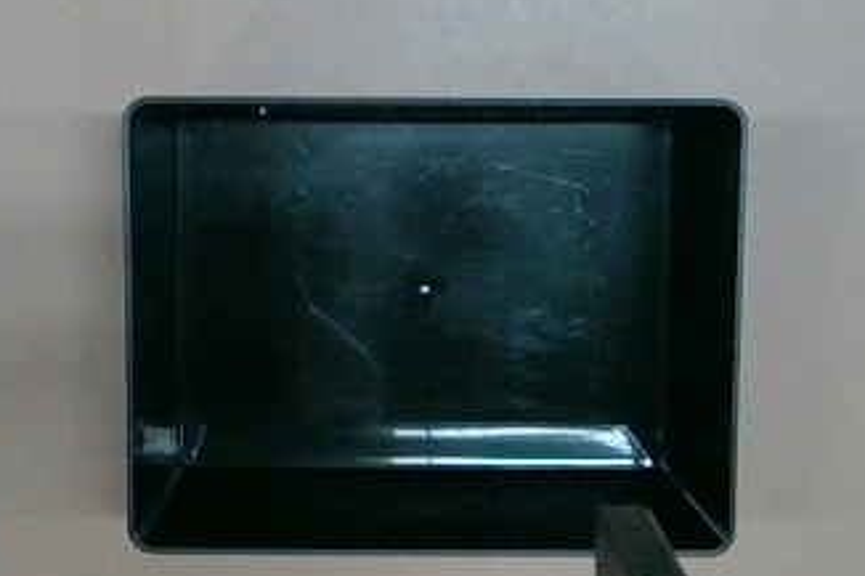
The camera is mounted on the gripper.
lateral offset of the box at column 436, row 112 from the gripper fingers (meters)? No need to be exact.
Right by 0.06 meters.

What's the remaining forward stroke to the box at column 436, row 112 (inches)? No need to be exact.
17 inches.

